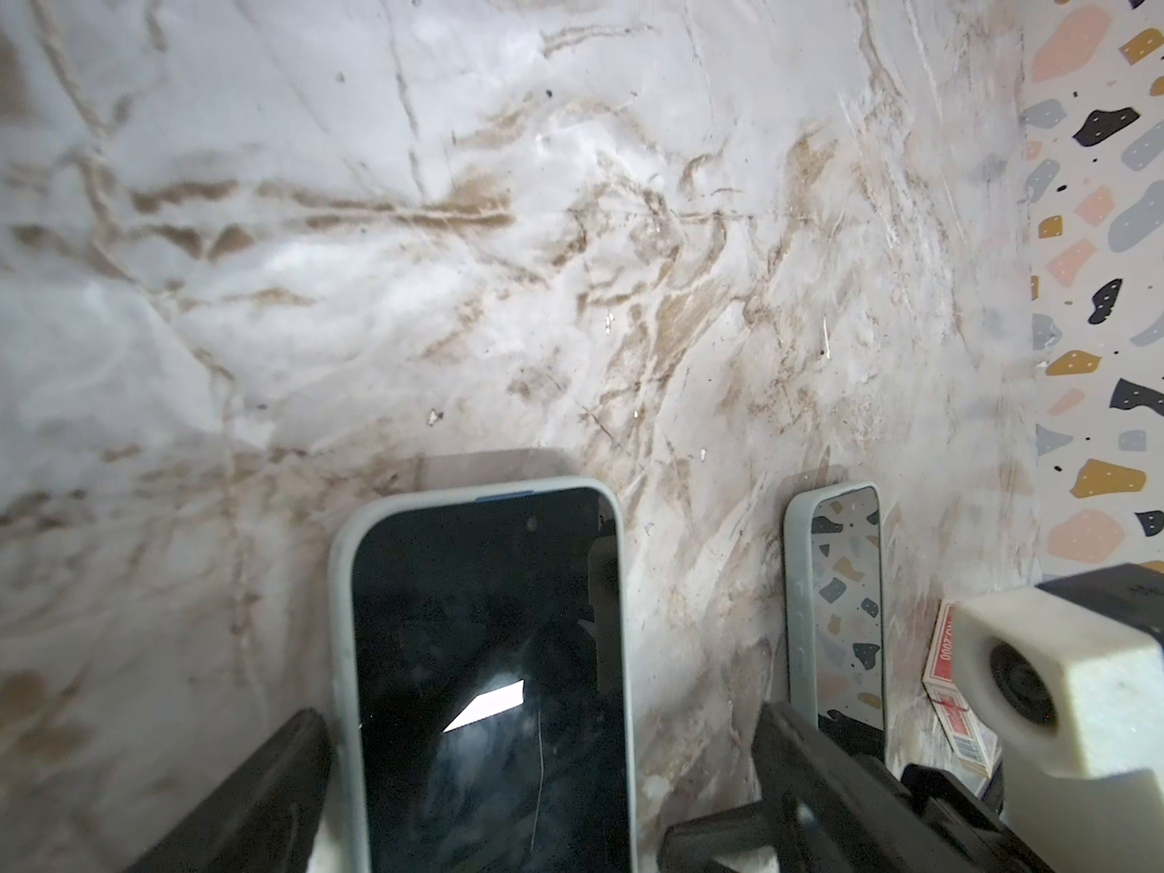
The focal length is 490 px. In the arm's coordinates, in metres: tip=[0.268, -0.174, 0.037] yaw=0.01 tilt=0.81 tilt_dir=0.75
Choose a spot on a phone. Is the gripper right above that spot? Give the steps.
Phone: pixel (482, 683)
Spot straight below the gripper: (484, 694)
Error right in the picture ≈ 0.000 m
Error up in the picture ≈ 0.002 m
Picture right, in the arm's axes = (cos(yaw), sin(yaw)) = (cos(0.01), sin(0.01)) = (1.000, 0.010)
Picture up, in the arm's axes = (-sin(yaw), cos(yaw)) = (-0.010, 1.000)
Move = error right × picture right + error up × picture up = 0.000 × (1.000, 0.010) + 0.002 × (-0.010, 1.000) = (0.000, 0.002) m
Goal = tip + move = (0.268, -0.174) + (0.000, 0.002) = (0.268, -0.172) m
Length of the move = √(0.000² + 0.002²) = 0.002 m
Lined up (within 0.02 m)? 0.002 < 0.02, so yes
